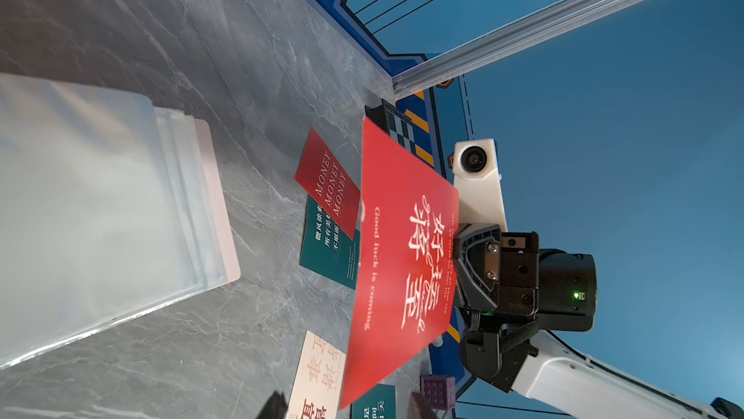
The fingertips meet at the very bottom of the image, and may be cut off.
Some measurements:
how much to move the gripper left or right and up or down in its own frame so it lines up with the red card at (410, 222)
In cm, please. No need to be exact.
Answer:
right: 3 / up: 3
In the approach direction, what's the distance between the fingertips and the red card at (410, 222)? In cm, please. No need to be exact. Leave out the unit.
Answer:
7
